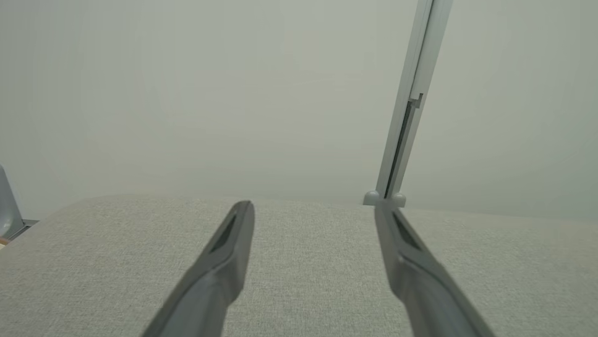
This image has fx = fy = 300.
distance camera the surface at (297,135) about 74.8 cm
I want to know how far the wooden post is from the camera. can't see any wooden post
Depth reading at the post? about 70.4 cm
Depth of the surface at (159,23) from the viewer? about 65.8 cm
